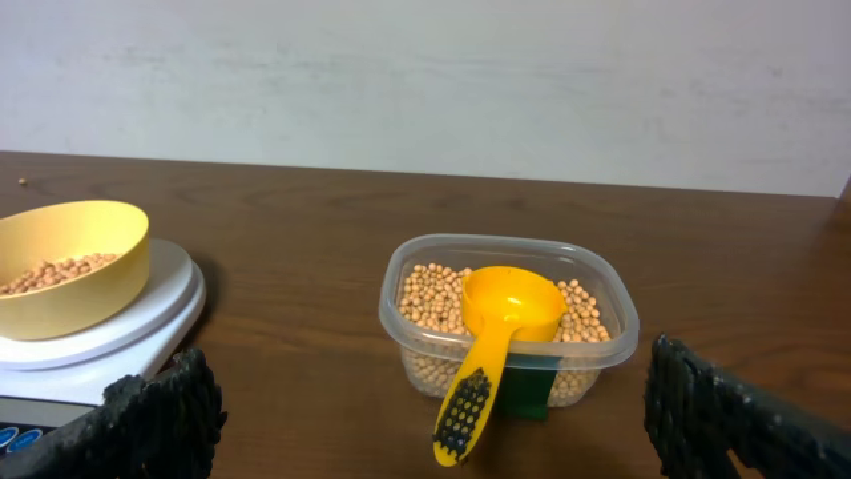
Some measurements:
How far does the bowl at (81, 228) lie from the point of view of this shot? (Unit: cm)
33.3 centimeters.

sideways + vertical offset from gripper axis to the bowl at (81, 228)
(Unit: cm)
Left 26.7 centimeters, down 6.1 centimeters.

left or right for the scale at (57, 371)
Left.

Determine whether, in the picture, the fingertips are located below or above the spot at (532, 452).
Above.

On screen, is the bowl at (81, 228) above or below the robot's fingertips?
Above.

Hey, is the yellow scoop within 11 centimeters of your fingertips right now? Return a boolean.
False

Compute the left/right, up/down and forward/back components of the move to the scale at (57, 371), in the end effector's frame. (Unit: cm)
Left 23.1 centimeters, down 11.8 centimeters, forward 13.7 centimeters.

